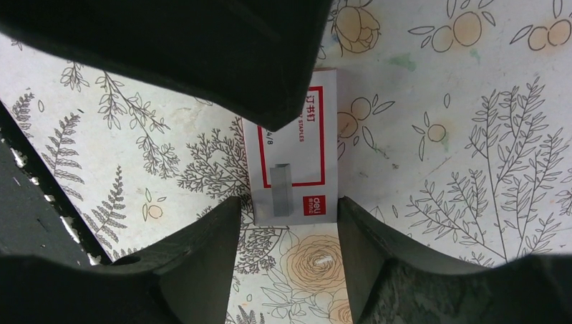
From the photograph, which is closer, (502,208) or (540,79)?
(540,79)

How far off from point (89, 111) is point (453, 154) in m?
0.165

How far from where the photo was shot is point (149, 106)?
135mm

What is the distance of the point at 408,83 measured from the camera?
129 mm

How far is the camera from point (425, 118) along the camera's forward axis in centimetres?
13.4

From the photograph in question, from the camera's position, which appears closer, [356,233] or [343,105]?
[356,233]

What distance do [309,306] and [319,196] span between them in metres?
0.078

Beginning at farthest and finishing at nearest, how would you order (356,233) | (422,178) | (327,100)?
(422,178) → (327,100) → (356,233)

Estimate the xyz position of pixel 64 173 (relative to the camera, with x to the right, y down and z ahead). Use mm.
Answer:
(-107, 6, 149)

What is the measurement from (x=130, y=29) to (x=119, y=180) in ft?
0.362

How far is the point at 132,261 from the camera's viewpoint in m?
0.071

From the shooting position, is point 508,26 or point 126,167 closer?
point 508,26

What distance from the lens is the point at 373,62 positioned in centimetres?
12.6

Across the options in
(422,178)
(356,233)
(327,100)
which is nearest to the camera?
(356,233)

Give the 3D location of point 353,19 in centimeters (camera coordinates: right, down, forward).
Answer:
(2.6, -5.6, 12.0)

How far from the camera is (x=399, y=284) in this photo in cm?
6.3

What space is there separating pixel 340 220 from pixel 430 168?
0.050 metres

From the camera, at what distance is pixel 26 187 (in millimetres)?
151

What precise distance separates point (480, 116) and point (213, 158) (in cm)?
12.0

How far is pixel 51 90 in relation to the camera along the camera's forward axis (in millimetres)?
134

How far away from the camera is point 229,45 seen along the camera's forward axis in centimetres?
6.7

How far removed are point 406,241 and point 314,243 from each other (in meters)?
0.077

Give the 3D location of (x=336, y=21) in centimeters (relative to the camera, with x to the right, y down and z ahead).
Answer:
(2.0, -5.5, 12.1)
